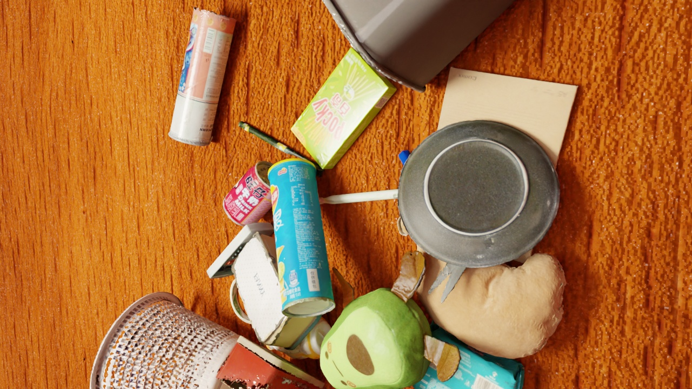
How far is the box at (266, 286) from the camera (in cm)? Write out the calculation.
Opposite edges: (240, 251), (295, 346)
True span parallel to the image plane ≈ 16.2 cm
Span in the image = √((295 - 240)² + (346 - 251)²) = 110 px
Focal length ≈ 500 px
Distance = focal length · true span / span in the image = 500 · 16.2 / 110 = 73.6 cm
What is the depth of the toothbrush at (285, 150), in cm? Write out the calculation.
Opposite edges: (239, 122), (322, 172)
True span parallel to the image plane ≈ 15.3 cm
Span in the image = √((322 - 239)² + (172 - 122)²) = 97 px
Distance = focal length · true span / span in the image = 500 · 15.3 / 97 = 78.9 cm
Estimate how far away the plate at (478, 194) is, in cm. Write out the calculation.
Opposite edges: (397, 194), (559, 194)
True span parallel to the image plane ≈ 18.2 cm
Span in the image = 559 - 397 = 162 px
Distance = focal length · true span / span in the image = 500 · 18.2 / 162 = 56.2 cm
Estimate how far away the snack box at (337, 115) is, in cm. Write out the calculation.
Opposite edges: (375, 70), (308, 153)
True span parallel to the image plane ≈ 15.1 cm
Span in the image = √((375 - 308)² + (153 - 70)²) = 107 px
Distance = focal length · true span / span in the image = 500 · 15.1 / 107 = 70.6 cm
